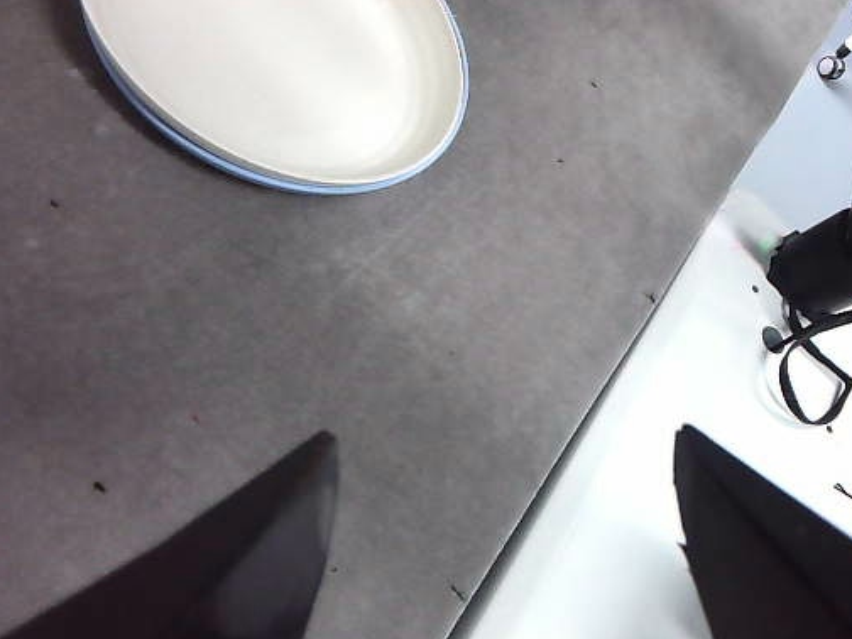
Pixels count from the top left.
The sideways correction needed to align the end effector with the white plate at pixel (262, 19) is 135 millimetres to the left.
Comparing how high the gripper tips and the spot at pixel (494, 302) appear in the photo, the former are lower.
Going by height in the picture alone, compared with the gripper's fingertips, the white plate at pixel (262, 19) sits higher.
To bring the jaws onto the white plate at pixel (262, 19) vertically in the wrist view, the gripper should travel 50 millimetres up.
